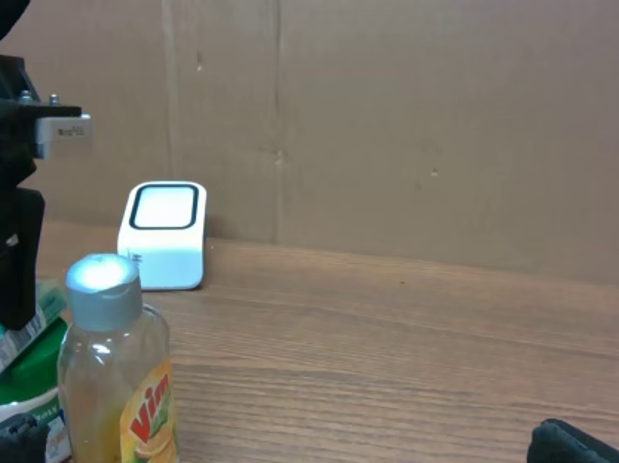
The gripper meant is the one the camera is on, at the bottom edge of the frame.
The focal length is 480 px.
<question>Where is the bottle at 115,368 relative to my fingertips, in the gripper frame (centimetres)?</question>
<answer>You'd move 8 centimetres left, 6 centimetres down and 10 centimetres forward.</answer>
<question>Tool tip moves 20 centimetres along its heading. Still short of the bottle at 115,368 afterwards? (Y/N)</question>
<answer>N.</answer>
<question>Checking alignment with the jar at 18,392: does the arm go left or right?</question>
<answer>Left.</answer>
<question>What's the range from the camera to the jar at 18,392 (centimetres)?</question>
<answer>It's about 27 centimetres away.</answer>
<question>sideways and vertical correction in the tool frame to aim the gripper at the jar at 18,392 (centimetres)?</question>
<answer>The in-plane displacement from the gripper axis to the jar at 18,392 amounts to 16 centimetres left and 11 centimetres down.</answer>
